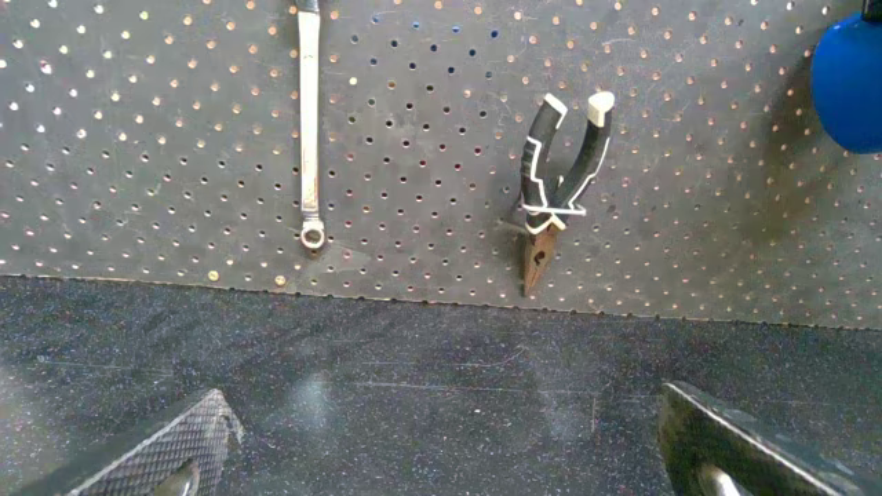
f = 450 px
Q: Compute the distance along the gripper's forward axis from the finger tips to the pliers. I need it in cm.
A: 22.0
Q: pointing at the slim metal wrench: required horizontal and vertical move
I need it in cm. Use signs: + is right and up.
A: (-10.1, 0.2)
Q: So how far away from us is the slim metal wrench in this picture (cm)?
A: 31.0
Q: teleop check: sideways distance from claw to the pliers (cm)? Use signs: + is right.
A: 6.6
